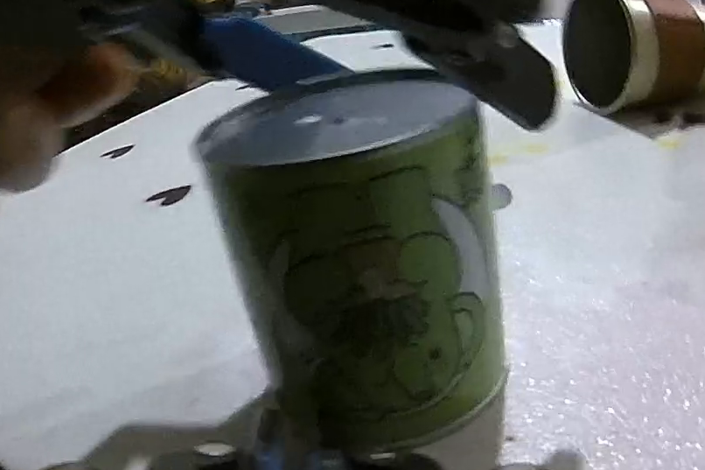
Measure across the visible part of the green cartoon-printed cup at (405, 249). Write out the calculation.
Actual span ≈ 6.4 cm
Edges: (247, 299), (492, 222)
Span in pixels = √((492 − 247)² + (299 − 222)²) = 257 px
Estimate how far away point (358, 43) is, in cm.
73.4
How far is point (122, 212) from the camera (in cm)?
38.6
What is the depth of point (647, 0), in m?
0.320
